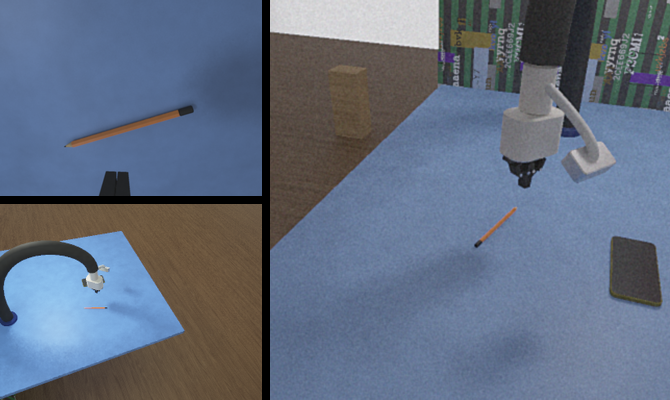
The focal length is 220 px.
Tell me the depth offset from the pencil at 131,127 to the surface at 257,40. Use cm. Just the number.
-3.9
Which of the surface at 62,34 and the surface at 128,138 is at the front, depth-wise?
surface at 62,34
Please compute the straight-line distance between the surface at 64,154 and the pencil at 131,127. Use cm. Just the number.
9.1
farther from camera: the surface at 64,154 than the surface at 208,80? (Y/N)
Y
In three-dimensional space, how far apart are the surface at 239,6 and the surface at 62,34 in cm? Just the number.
14.3
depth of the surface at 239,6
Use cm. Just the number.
17.1
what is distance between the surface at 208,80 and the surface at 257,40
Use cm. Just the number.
5.1
